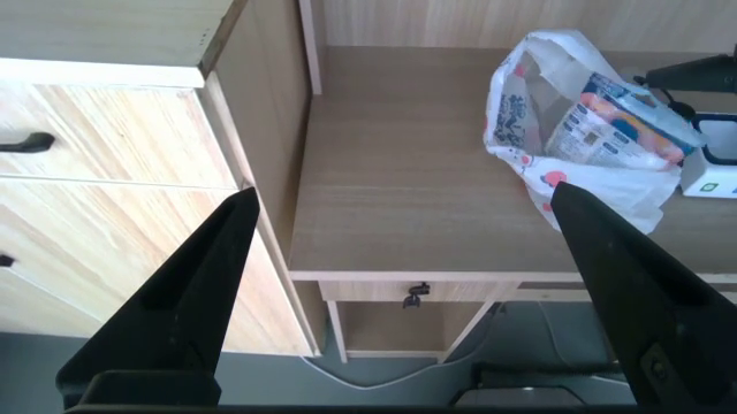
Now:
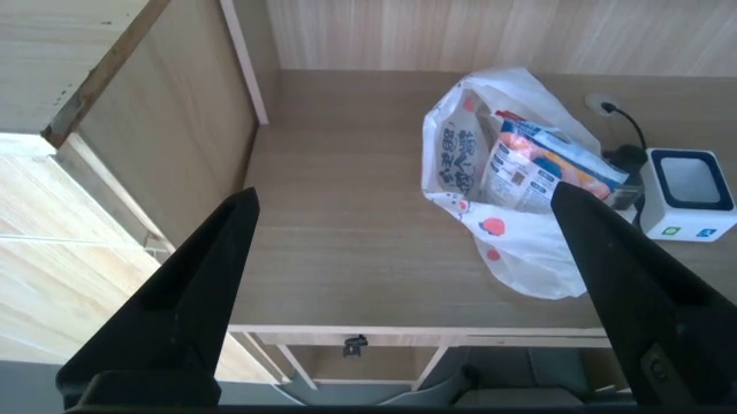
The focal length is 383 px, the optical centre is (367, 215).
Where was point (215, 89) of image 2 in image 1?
[287, 54]
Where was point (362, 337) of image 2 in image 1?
[425, 285]
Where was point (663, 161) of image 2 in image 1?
[702, 123]
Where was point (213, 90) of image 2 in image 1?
[286, 55]
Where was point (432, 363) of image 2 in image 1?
[470, 326]
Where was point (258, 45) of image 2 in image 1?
[316, 17]
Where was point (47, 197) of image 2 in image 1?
[173, 136]
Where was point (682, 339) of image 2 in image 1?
on the gripper
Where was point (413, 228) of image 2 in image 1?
[468, 187]
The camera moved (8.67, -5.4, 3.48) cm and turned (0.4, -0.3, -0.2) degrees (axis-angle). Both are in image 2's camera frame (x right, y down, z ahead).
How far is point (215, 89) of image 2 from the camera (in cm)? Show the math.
Same point in image 1: (287, 54)
Lens distortion: small
Corrected for the turn = (287, 54) rotated by (-0.4, 0.3, 0.2) degrees = (290, 57)
Shift in x = 290 - 215 = 75 px
Pixels from centre = 290 - 367 = -77 px
Depth = (focal length * move right - pixels from centre * move ahead) / shift = (383 * 8.67 - (-77) * 3.48) / 75 = (3320.61 - (-267.96)) / 75 = 3588.57 / 75 = 47.8 cm
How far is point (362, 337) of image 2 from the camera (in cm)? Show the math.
Same point in image 1: (425, 285)
Lens distortion: small
Corrected for the turn = (425, 285) rotated by (-0.4, 0.3, 0.2) degrees = (427, 288)
Shift in x = 427 - 362 = 65 px
Pixels from centre = 427 - 367 = 60 px
Depth = (focal length * move right - pixels from centre * move ahead) / shift = (383 * 8.67 - 60 * 3.48) / 65 = (3320.61 - 208.8) / 65 = 3111.81 / 65 = 47.9 cm
